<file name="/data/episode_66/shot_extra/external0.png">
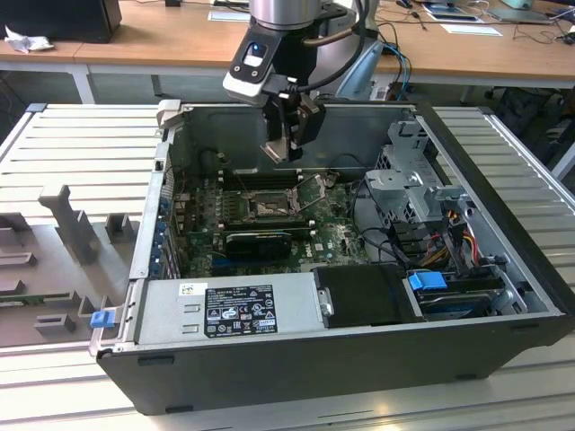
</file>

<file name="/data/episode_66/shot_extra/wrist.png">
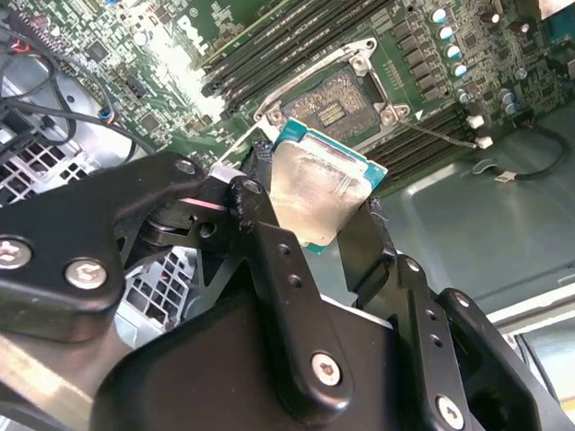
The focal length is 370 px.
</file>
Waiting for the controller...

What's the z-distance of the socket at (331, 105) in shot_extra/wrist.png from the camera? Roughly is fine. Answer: It's 27 cm away.
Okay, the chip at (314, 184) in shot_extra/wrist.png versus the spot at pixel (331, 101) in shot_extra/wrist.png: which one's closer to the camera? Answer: That would be the chip at (314, 184) in shot_extra/wrist.png.
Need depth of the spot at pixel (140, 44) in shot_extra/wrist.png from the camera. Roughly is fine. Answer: Somewhere near 25 cm.
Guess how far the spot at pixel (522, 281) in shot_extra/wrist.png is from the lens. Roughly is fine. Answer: 19 cm or so.
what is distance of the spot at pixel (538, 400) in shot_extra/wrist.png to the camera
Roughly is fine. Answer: Looks like 8 cm.
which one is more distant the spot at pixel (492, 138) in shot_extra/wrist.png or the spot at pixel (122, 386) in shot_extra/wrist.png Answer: The spot at pixel (492, 138) in shot_extra/wrist.png, by depth.
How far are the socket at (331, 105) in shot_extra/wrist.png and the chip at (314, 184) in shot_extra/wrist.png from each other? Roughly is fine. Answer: 15 cm
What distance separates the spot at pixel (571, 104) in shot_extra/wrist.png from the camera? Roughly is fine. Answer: It's about 26 cm away.
